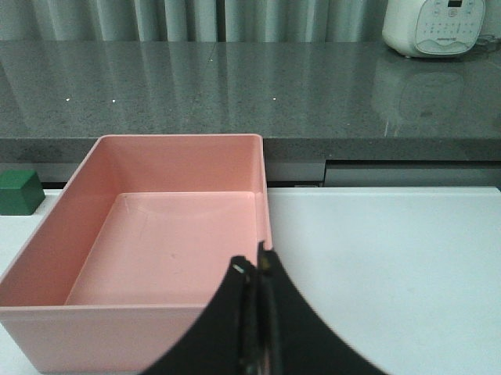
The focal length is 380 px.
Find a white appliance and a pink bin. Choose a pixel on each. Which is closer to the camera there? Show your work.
White appliance: pixel (443, 27), depth: about 86.6 cm
Pink bin: pixel (47, 277), depth: about 40.2 cm
Comparison: 40.2 < 86.6
Answer: pink bin
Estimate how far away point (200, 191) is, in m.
0.62
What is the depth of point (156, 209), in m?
0.58
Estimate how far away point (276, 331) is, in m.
0.07
